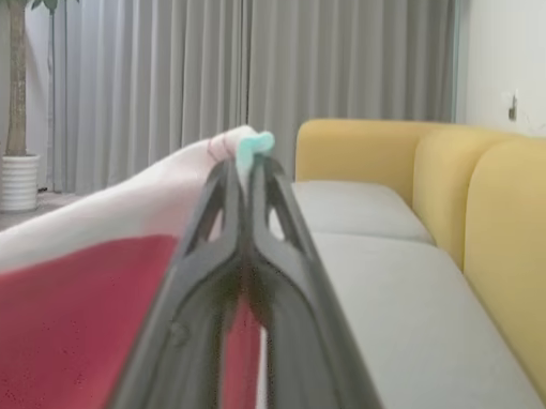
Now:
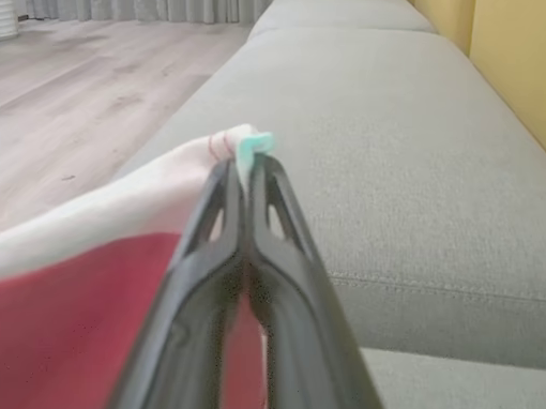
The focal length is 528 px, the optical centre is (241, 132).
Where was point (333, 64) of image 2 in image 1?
[340, 279]
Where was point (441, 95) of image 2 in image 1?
[437, 318]
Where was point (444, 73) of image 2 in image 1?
[440, 293]
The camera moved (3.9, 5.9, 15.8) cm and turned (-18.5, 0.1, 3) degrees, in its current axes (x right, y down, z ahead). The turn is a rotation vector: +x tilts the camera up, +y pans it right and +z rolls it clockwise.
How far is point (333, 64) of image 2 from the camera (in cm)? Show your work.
Same point in image 1: (340, 279)
Lens distortion: small
With the camera's turn undone = (340, 279) rotated by (18.5, -0.1, -3) degrees = (339, 100)
Shift in y = 100 - 64 = 36 px
Pixels from centre = 100 - 132 = -32 px
Depth = (focal length * move down - pixels from centre * move ahead) / shift = (528 * 5.9 - (-32) * 15.8) / 36 = (3115.2 - (-505.6)) / 36 = 3620.8 / 36 = 100.6 cm
